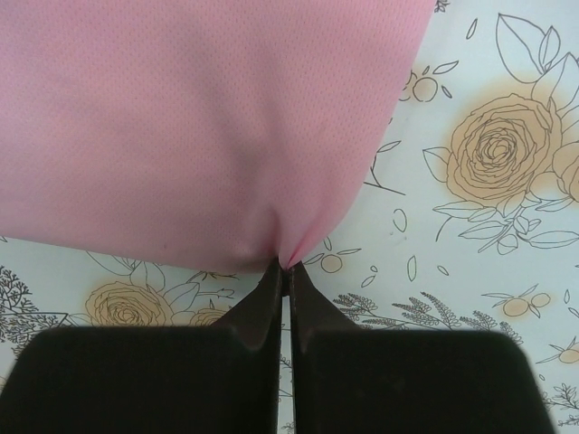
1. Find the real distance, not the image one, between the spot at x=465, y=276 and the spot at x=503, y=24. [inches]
Roughly 3.8 inches
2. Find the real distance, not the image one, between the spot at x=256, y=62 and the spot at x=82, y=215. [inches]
Roughly 3.3 inches
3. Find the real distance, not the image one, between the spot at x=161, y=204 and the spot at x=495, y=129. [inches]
Roughly 4.9 inches
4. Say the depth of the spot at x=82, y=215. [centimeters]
Roughly 13.2 centimeters
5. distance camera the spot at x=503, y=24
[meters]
Roughly 0.110 meters
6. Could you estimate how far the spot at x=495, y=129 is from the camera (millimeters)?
Roughly 125 millimeters
